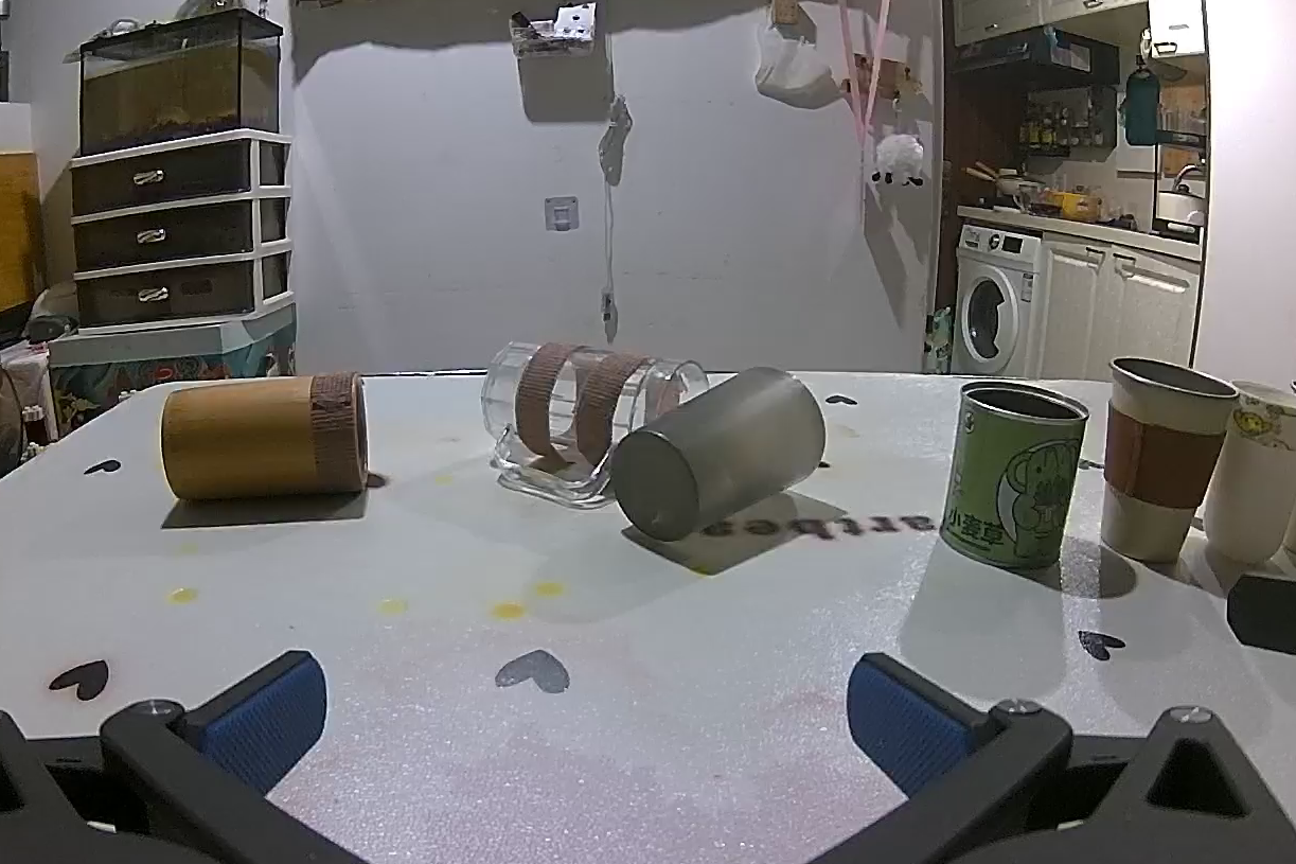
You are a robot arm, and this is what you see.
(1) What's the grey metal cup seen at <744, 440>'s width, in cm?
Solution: 6.1cm
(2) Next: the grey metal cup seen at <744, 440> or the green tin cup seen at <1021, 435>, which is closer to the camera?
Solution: The green tin cup
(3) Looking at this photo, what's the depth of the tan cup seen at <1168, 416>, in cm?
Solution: 32.8cm
